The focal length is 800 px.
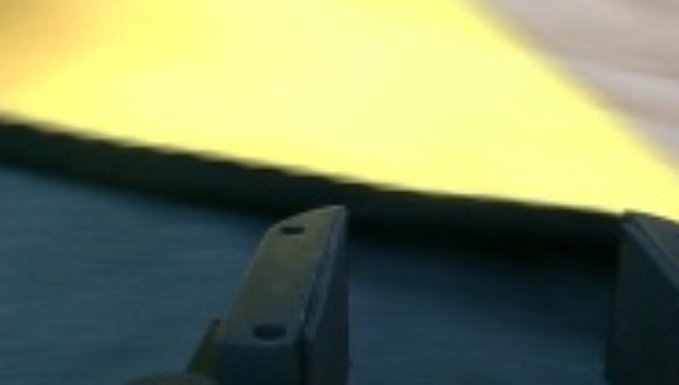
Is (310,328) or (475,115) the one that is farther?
(475,115)

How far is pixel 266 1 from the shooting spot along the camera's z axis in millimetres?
208

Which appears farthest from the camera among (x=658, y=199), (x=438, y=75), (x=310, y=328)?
(x=438, y=75)

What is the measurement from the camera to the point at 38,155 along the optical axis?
0.601 ft

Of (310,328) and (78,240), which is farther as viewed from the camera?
(78,240)

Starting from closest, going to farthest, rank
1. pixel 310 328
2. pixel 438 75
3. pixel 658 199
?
pixel 310 328, pixel 658 199, pixel 438 75

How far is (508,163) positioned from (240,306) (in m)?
0.103

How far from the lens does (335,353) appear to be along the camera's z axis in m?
0.091

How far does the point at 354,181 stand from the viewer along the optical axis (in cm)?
17.2

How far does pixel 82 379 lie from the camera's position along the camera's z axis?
0.466 ft

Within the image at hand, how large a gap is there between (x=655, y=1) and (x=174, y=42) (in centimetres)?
12.3

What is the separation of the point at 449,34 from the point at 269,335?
13.6 centimetres

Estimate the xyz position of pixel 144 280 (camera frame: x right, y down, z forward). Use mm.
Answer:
(-38, 18, 161)

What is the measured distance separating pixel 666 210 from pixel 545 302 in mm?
35

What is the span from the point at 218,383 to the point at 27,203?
11.7cm

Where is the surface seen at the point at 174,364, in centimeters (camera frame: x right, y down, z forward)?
(-2.9, 3.1, 14.4)

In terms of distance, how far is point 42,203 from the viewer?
17.6 centimetres

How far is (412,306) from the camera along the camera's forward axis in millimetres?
154

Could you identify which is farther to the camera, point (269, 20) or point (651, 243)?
point (269, 20)

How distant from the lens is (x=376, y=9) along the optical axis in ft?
0.672

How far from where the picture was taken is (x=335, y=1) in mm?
207

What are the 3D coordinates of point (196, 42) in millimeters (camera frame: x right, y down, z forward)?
(-34, -37, 203)

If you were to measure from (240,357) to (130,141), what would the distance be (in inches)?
4.65
